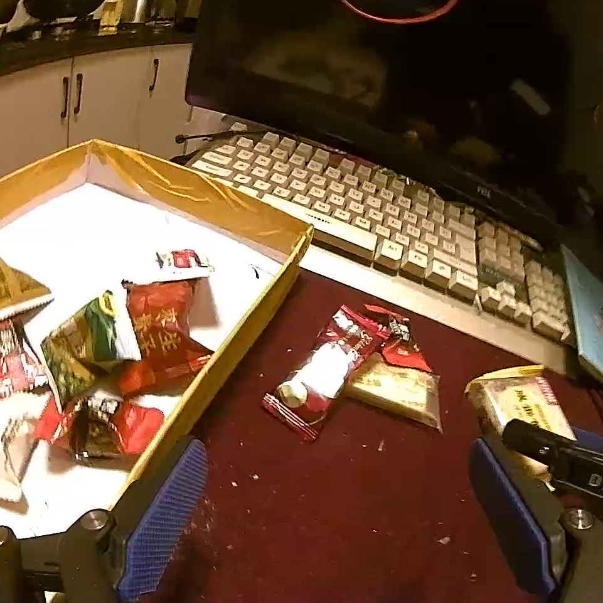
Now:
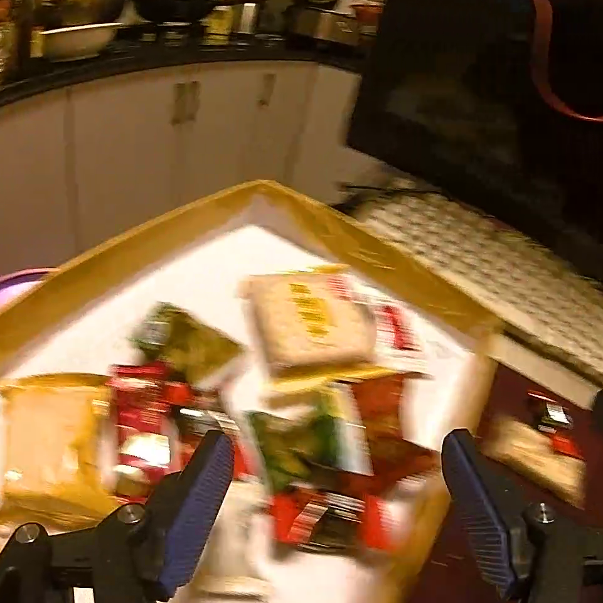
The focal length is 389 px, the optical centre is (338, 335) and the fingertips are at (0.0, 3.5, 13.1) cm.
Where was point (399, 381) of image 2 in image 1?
[189, 286]
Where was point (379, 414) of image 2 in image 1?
[154, 309]
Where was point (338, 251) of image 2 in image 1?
[159, 193]
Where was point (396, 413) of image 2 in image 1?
[177, 311]
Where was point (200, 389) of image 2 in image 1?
out of view
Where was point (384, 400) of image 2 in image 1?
[166, 298]
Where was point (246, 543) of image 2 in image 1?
[11, 446]
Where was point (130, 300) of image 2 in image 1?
out of view
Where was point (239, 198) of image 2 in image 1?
[70, 159]
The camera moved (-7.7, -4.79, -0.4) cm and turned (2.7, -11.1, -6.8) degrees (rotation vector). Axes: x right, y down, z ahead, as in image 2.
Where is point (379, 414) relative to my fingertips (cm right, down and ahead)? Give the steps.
Same point in image 1: (154, 309)
Lens distortion: too large to triangulate
Depth ≈ 19.5 cm
Right of the camera = (x − centre x) × depth / focal length = (379 − 338) × 19.5 / 389 = 2.1 cm
Down from the camera = (y − centre y) × depth / focal length = (414 − 335) × 19.5 / 389 = 4.0 cm
From the fingertips = (right, down, depth) − fingertips = (2.1, 4.0, 19.5) − (0.0, 3.5, 13.1) = (2.1, 0.5, 6.4) cm
Is that point where the fingertips would close? no
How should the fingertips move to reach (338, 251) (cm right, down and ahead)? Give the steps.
Same point in image 1: (159, 193)
Lens distortion: too large to triangulate
Depth ≈ 31.4 cm
Right of the camera = (x − centre x) × depth / focal length = (338 − 338) × 31.4 / 389 = 0.0 cm
Down from the camera = (y − centre y) × depth / focal length = (251 − 335) × 31.4 / 389 = -6.8 cm
From the fingertips = (right, down, depth) − fingertips = (0.0, -6.8, 31.4) − (0.0, 3.5, 13.1) = (0.0, -10.3, 18.3) cm
Is that point where the fingertips would close? no
